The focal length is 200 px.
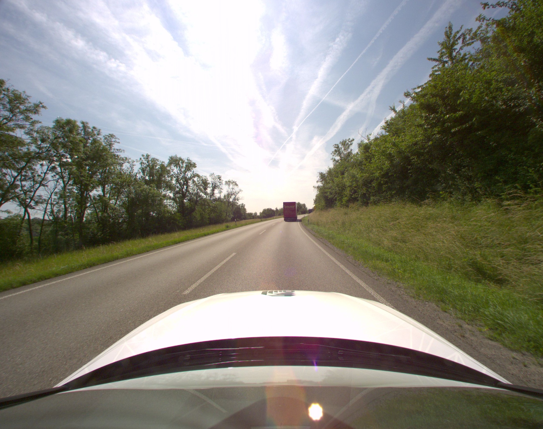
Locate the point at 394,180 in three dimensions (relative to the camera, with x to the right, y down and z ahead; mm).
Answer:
(7806, -2121, 13244)

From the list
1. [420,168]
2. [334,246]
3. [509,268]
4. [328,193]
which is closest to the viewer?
[509,268]

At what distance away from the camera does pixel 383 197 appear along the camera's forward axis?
14.5 m

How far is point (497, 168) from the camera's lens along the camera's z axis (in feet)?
22.9

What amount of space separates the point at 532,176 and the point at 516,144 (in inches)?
51.7

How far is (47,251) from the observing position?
71.8ft

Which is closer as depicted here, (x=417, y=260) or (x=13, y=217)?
(x=417, y=260)

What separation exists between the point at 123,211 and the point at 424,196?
38780 millimetres

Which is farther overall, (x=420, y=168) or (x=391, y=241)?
(x=420, y=168)

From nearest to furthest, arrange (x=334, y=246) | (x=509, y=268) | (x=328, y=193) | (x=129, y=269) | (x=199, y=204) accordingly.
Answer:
(x=509, y=268) < (x=129, y=269) < (x=334, y=246) < (x=328, y=193) < (x=199, y=204)

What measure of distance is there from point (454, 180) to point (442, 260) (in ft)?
16.7

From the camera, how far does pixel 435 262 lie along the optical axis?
4702 millimetres

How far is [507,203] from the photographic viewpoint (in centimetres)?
573

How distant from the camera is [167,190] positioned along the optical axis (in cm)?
4531

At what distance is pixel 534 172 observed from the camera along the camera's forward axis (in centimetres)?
570

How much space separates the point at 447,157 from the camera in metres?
9.25

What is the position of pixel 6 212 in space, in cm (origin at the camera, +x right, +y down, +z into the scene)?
(-2687, -9, 2031)

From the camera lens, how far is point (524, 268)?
3.87 meters

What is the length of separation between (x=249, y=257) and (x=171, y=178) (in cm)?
4869

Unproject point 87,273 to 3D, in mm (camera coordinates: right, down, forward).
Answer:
(-5366, 1695, 5802)

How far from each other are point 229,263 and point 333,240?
6.73m

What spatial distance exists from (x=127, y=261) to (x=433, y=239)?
34.5ft

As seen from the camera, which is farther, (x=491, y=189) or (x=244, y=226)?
(x=244, y=226)
